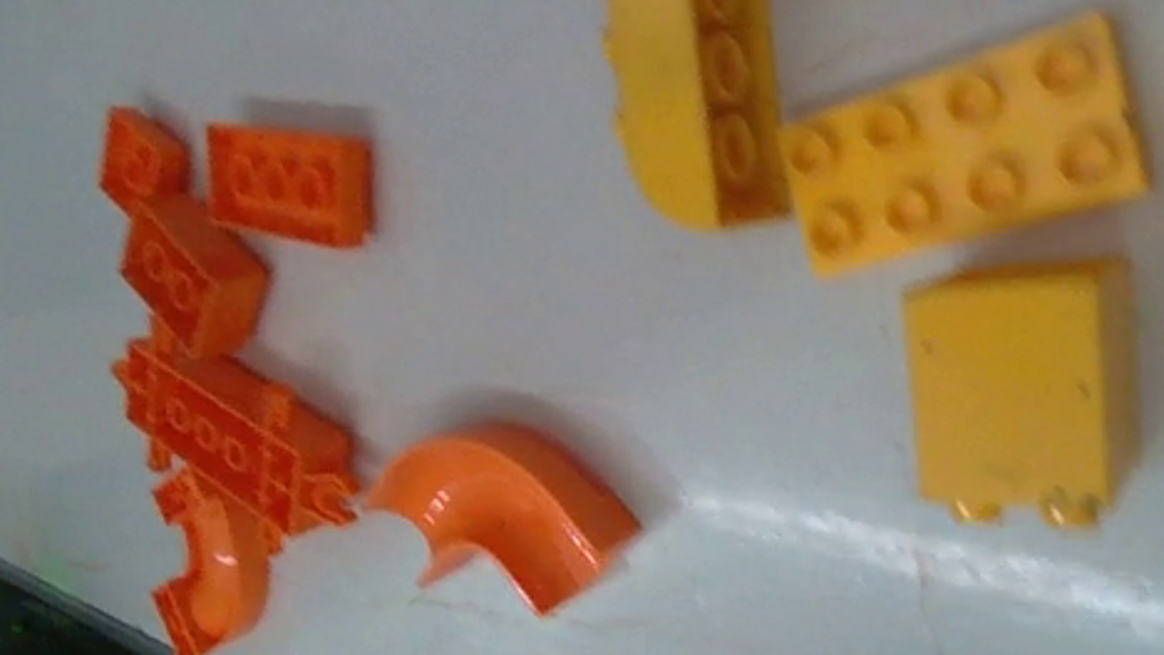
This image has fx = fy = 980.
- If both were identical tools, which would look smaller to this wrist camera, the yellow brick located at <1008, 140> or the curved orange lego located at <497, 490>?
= the curved orange lego
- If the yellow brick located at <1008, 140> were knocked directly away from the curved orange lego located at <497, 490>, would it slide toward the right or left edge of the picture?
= right
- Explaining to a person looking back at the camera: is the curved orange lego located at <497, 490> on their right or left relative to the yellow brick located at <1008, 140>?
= right
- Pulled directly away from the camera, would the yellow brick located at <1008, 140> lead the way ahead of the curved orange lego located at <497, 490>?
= no
